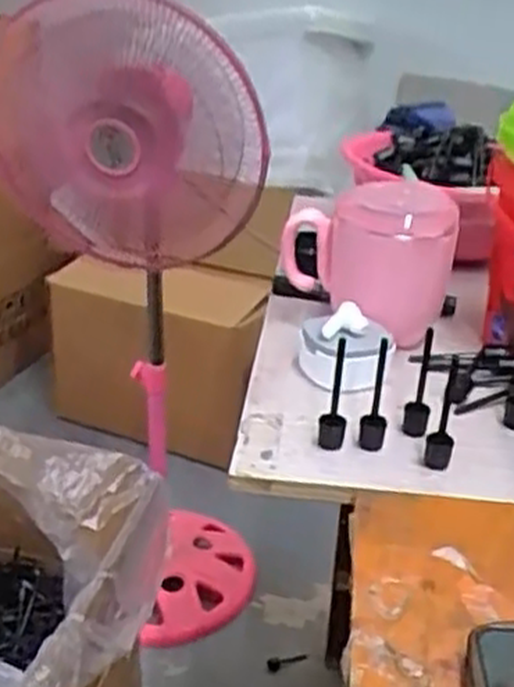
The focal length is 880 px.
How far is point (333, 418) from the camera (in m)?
0.458
